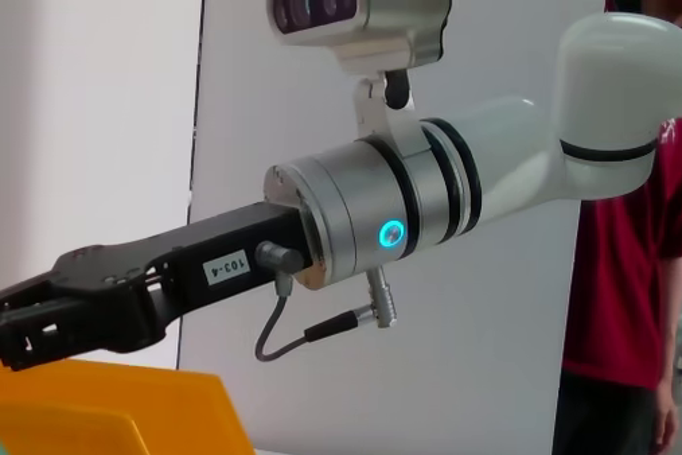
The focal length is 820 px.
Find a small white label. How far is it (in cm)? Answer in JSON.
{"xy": [228, 265], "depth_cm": 38.0}
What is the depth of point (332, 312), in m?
0.85
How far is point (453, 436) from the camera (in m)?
0.85
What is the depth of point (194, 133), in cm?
86.1
